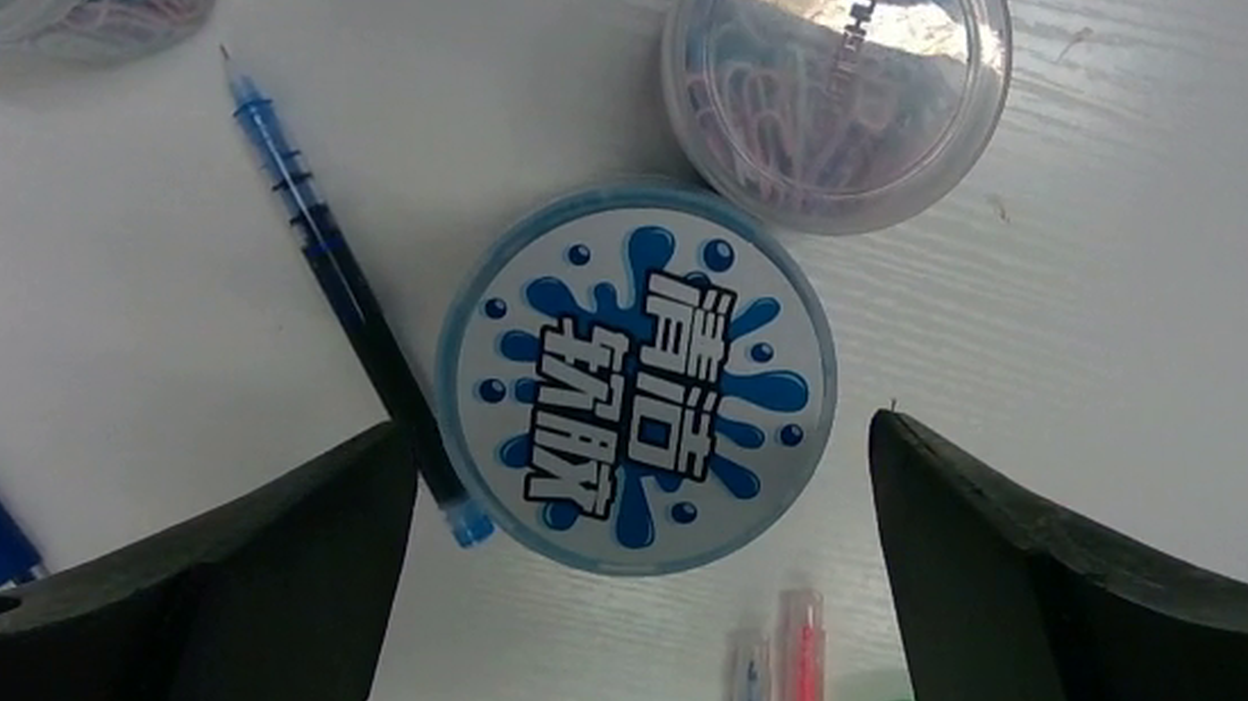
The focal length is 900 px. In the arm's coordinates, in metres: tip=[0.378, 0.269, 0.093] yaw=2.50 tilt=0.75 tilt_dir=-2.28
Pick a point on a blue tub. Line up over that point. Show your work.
Blue tub: at (636, 377)
Where the gripper would land: (642, 437)
Offset right in the image ≈ -0.001 m
Offset up in the image ≈ 0.011 m
Image right, in the arm's axes = (cos(yaw), sin(yaw)) = (cos(2.50), sin(2.50)) = (-0.801, 0.598)
Image up, in the arm's axes = (-sin(yaw), cos(yaw)) = (-0.598, -0.801)
Move = offset right · image right + offset up · image up = -0.001 · (-0.801, 0.598) + 0.011 · (-0.598, -0.801) = (-0.006, -0.009) m
New position = tip + move = (0.378, 0.269) + (-0.006, -0.009) = (0.372, 0.260) m
Distance to move = √((-0.006)² + (-0.009)²) = 0.011 m
Lined up before moving (within 0.02 m)? 0.011 < 0.02, so yes
